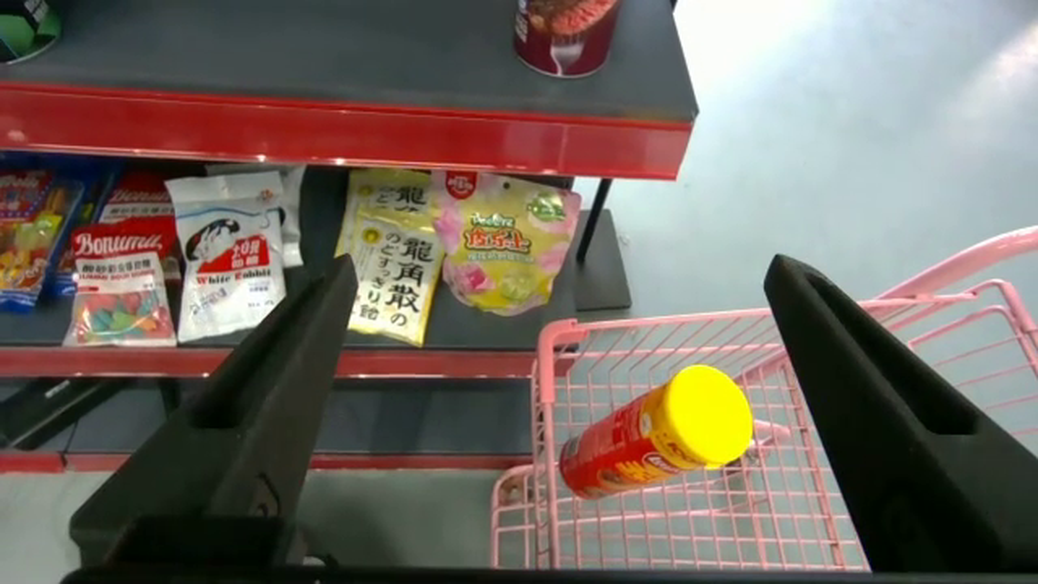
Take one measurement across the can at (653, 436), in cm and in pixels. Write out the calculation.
Physical size ≈ 6.0 cm
Edges: (632, 402), (676, 474)
Apparent size = √((676 − 632)² + (474 − 402)²) = 84 px
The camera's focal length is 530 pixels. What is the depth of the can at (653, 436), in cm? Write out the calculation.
Distance = focal length × physical size ÷ apparent size = 530 × 6.0 ÷ 84 = 37.9 cm
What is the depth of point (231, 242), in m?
0.693
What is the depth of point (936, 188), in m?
1.716
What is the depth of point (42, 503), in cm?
103.9
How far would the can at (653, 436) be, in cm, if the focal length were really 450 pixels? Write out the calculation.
Distance = focal length × physical size ÷ apparent size = 450 × 6.0 ÷ 84 = 32.1 cm
